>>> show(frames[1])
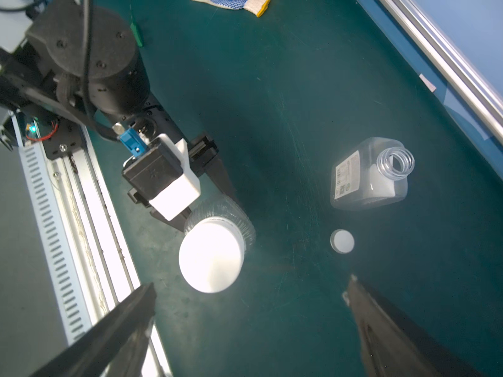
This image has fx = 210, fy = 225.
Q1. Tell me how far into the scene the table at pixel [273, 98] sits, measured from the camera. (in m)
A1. 0.466 metres.

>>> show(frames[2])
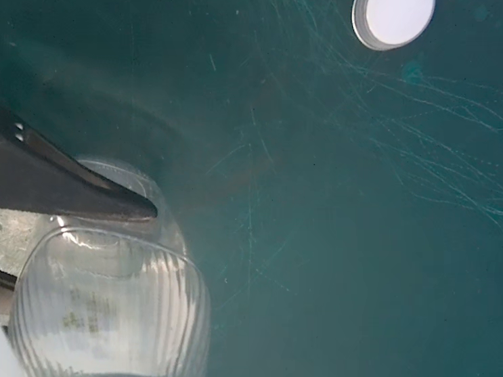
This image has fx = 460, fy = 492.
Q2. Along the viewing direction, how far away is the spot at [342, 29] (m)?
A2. 0.302 metres.

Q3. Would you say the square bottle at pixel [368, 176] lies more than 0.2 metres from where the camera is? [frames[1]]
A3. Yep.

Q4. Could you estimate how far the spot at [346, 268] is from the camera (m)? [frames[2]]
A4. 0.338 metres.

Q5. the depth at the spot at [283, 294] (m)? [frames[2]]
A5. 0.329 metres.

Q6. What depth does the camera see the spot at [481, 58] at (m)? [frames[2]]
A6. 0.332 metres.

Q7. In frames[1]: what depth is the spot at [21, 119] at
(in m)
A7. 0.433 metres.

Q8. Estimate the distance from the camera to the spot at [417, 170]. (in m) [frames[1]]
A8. 0.439 metres.

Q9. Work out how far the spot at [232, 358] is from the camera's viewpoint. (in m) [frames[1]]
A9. 0.359 metres.

